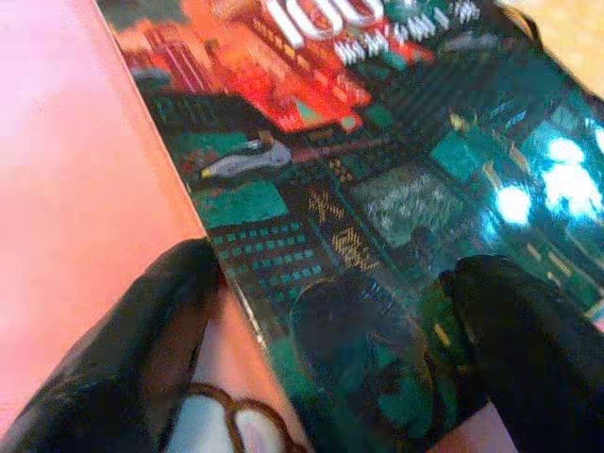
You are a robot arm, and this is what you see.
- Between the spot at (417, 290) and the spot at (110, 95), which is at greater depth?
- the spot at (110, 95)
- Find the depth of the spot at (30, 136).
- around 120 mm
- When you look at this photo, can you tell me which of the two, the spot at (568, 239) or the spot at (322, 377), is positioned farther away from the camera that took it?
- the spot at (568, 239)
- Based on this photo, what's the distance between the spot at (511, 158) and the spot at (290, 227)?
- around 75 mm
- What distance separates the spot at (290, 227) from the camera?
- around 102 mm
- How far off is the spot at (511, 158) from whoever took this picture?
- around 120 mm
